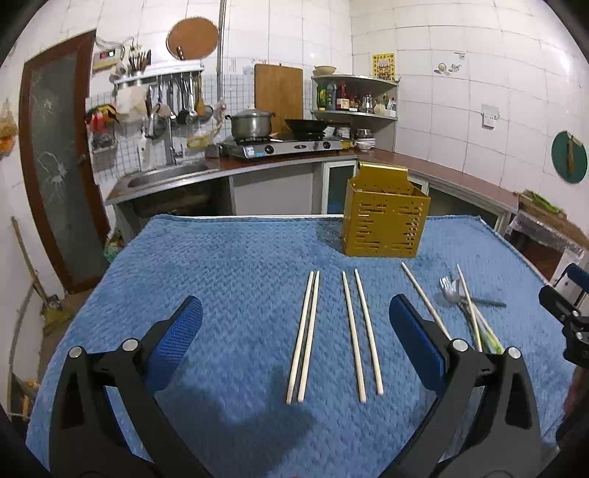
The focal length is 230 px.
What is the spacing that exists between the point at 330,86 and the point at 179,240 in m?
1.810

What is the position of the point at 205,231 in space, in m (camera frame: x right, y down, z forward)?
(-0.201, -0.007, 0.494)

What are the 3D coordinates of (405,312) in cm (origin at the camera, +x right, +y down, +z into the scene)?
(5.0, 3.5, 8.9)

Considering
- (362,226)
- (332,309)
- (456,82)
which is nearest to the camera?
(332,309)

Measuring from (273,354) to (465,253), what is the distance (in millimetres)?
476

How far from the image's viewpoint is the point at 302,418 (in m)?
0.171

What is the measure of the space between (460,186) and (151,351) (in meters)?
1.302

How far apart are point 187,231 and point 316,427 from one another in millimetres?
469

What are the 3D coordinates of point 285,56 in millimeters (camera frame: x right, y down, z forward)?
(-69, -1424, 1408)

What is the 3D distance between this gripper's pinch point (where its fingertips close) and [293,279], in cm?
23.3

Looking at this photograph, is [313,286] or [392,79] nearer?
[313,286]

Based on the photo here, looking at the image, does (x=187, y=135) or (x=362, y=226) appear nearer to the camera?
(x=362, y=226)

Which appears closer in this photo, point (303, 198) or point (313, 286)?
point (313, 286)

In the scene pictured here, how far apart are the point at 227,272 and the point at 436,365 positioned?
35.4 centimetres

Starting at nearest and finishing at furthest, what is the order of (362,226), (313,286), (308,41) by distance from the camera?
(313,286) < (362,226) < (308,41)

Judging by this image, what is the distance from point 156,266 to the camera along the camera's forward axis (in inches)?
14.51

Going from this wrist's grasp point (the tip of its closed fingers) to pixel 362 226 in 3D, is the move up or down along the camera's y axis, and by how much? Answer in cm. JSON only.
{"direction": "up", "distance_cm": 4.9}

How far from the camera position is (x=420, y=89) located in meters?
1.351

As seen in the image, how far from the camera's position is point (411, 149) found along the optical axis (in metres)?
1.650

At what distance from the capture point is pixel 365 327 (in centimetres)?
27.6

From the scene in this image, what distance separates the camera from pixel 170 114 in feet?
3.486

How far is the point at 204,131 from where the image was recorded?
53.20 inches

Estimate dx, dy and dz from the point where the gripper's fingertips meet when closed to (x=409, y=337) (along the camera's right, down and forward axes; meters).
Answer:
(0.050, 0.010, -0.049)

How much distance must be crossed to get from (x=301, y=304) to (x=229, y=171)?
86.3cm

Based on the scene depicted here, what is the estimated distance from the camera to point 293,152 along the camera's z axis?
4.108ft

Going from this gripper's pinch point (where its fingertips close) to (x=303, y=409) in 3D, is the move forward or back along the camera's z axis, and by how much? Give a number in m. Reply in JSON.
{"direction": "forward", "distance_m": 0.050}

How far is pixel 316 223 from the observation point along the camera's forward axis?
1.758 ft
